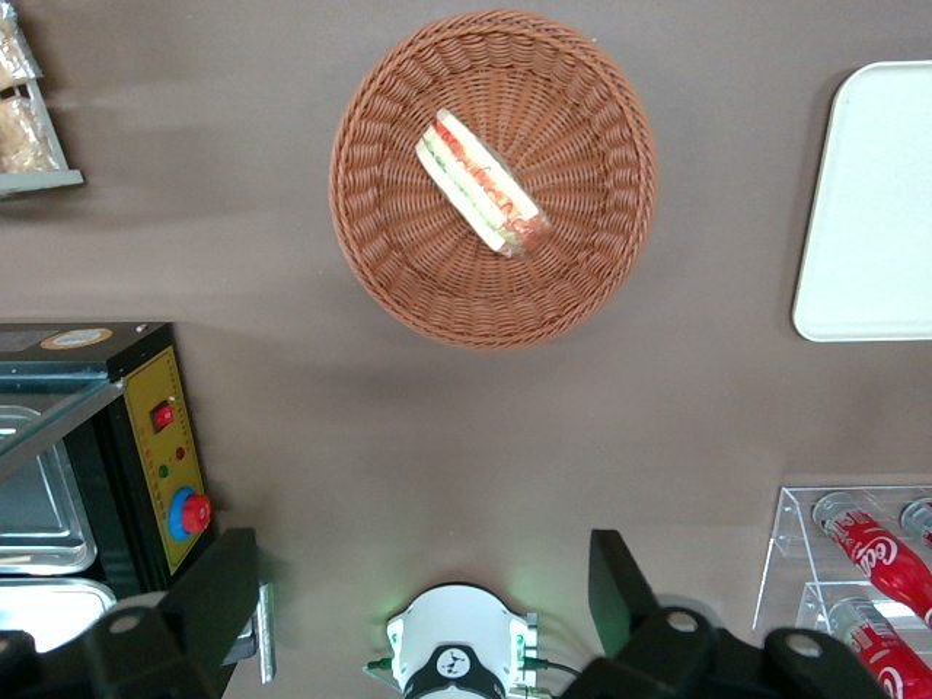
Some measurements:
<question>hmm, the sandwich at 481,181... left of my hand or right?</question>
<answer>Right</answer>
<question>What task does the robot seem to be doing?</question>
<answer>Handling or packing food items</answer>
<question>How much approach distance remains between the fingertips and the round reddish-brown basket at 393,246 (inches)? No need to be exact. Don't use digits.</question>
<answer>Seventeen inches</answer>
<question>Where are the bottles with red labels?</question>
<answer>They are in the clear rack at the lower right.</answer>
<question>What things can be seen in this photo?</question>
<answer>A woven basket, a wrapped sandwich, a white tray, a small oven-like machine, red bottles in a clear rack, wrapped food on a stand, a white device and black gripper parts on a grey surface.</answer>
